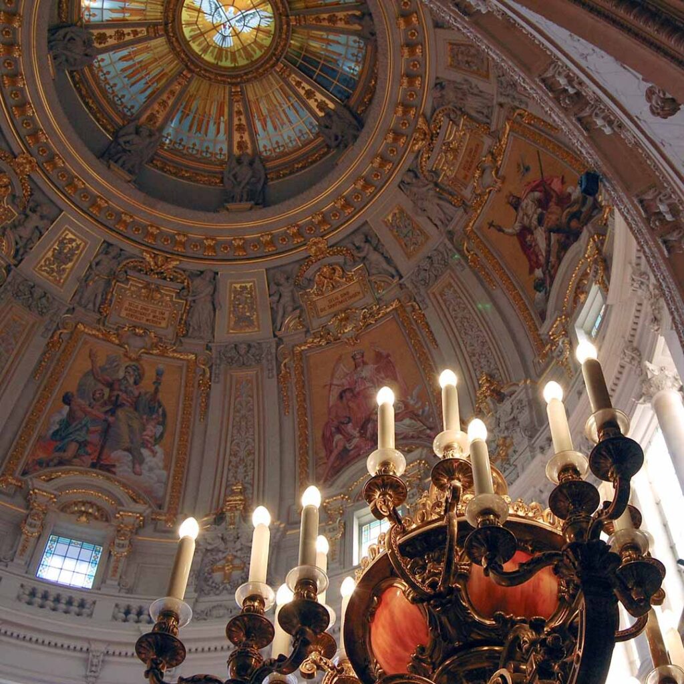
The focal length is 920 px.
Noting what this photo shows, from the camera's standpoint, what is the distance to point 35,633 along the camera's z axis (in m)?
10.9

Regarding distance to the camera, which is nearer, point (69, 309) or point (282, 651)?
point (282, 651)

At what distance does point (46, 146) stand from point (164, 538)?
6287 mm

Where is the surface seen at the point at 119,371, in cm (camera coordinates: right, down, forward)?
(-356, 47, 1470)

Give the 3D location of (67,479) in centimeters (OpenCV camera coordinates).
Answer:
(-393, 196, 1313)

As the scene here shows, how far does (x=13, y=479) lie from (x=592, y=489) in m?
10.4

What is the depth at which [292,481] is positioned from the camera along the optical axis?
13.9 m

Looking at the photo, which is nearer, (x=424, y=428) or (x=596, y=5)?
(x=596, y=5)

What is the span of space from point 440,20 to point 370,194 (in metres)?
2.98

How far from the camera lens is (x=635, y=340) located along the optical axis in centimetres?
916

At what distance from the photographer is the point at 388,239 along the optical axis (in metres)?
14.5

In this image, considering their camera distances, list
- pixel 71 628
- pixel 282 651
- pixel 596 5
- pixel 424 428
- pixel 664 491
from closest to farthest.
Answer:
pixel 596 5
pixel 282 651
pixel 664 491
pixel 71 628
pixel 424 428

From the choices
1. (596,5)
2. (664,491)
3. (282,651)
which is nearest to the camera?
(596,5)

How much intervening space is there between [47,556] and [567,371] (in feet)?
23.7

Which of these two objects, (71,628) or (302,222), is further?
(302,222)

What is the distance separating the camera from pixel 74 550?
1252 centimetres

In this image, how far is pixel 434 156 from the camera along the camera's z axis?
45.0ft

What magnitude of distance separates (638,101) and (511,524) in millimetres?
2496

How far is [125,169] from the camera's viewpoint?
15.1 metres

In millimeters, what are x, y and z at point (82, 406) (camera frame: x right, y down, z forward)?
(-4039, 1003, 14281)

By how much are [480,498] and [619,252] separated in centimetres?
586

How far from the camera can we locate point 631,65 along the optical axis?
4.66 metres

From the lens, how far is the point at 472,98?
1298 cm
